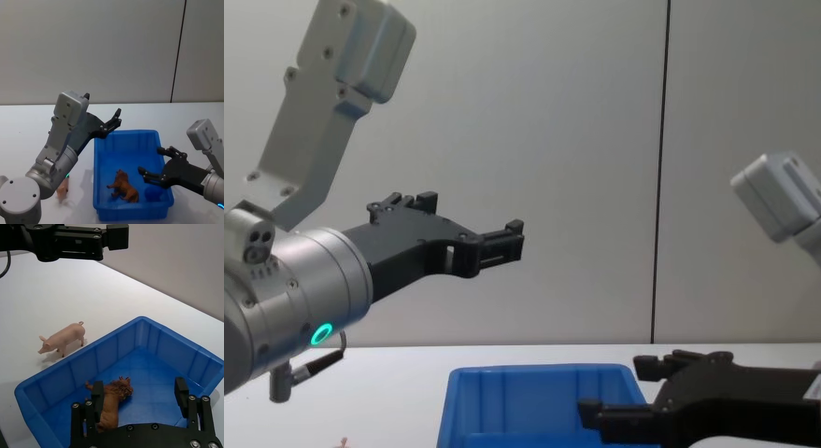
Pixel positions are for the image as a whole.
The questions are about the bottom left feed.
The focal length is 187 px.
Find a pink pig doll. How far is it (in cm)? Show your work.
Position in the image: (62, 339)
Opposite edges: (38, 351), (84, 333)
Size in the image = √((84 - 38)² + (351 - 333)²) = 49 px
Real size ≈ 8.9 cm
Distance = focal length × real size / size in the image = 187 × 8.9 / 49 = 34.0 cm
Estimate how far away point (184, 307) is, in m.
0.522
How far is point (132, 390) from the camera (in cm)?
28.8
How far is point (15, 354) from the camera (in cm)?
36.2
